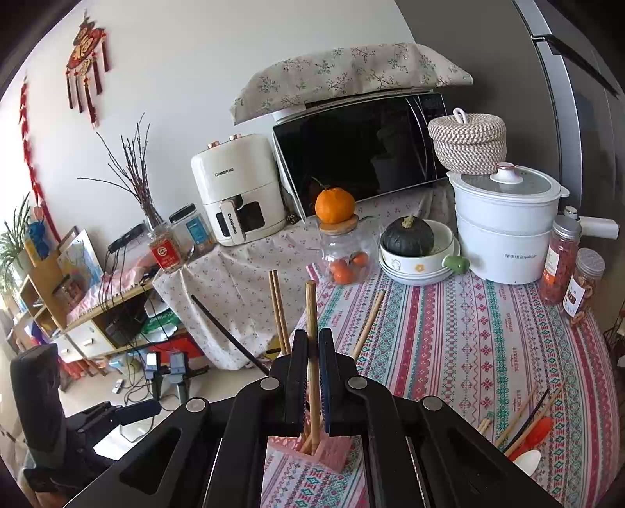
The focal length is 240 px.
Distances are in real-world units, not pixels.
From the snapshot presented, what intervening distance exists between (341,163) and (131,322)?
989 millimetres

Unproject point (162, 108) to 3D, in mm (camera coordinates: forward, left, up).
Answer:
(604, 570, 625)

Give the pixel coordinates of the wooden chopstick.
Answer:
(311, 332)

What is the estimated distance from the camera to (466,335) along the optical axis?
308mm

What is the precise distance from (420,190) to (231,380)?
34.47 inches

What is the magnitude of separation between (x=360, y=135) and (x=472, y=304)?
430 millimetres

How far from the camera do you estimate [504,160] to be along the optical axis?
31.3 centimetres

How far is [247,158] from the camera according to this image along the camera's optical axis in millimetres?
549

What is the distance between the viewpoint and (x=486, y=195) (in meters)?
0.282

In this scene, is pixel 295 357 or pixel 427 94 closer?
pixel 295 357

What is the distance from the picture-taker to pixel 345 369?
90 mm

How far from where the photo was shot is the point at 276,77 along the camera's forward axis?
378 mm

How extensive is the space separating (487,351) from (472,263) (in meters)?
0.178

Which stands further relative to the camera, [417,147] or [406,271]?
[417,147]

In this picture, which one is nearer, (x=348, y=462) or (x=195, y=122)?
(x=348, y=462)

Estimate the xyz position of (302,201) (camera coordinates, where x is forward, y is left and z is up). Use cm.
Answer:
(55.1, 2.7, 17.4)

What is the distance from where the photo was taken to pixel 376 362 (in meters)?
0.333

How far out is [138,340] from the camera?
2.625ft
